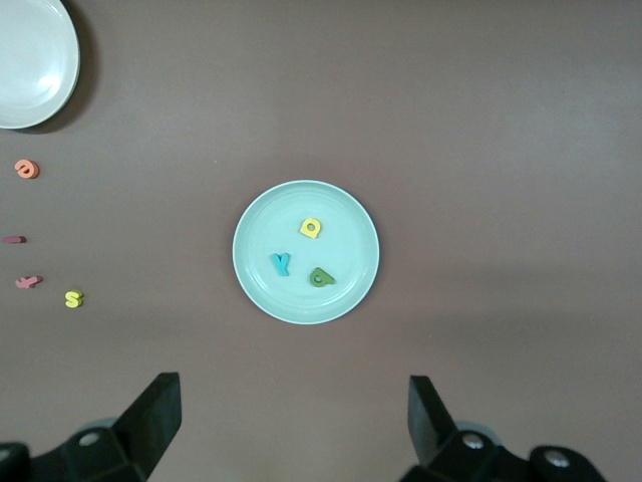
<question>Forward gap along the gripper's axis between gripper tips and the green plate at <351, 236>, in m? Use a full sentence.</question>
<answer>The forward distance from the fingertips along the tool axis to the green plate at <351, 236> is 0.380 metres.</answer>
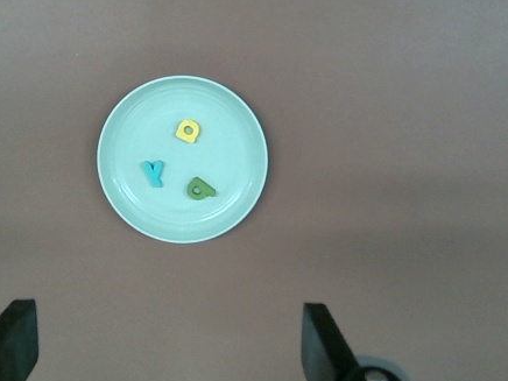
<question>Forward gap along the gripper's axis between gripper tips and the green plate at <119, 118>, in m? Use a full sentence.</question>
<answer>The forward distance from the fingertips along the tool axis to the green plate at <119, 118> is 0.373 metres.</answer>
